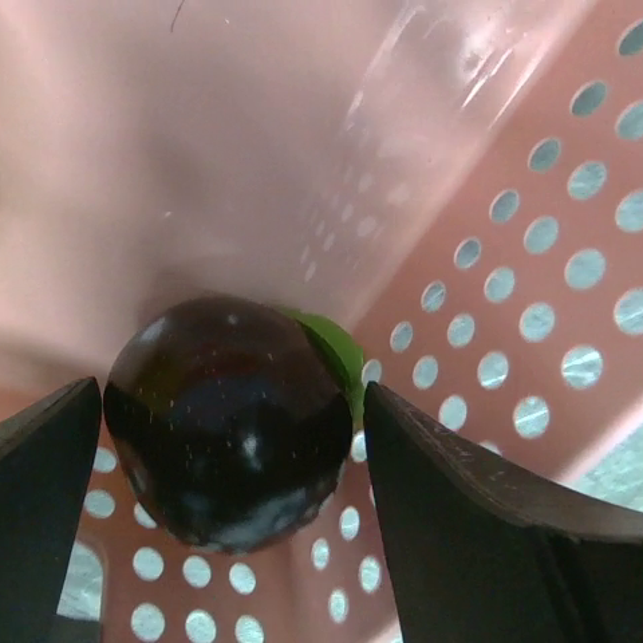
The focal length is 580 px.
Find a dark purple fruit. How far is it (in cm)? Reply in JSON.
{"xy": [225, 405], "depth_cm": 12.3}
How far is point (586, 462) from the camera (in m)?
0.111
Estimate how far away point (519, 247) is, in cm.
13.7
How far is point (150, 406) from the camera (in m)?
0.128
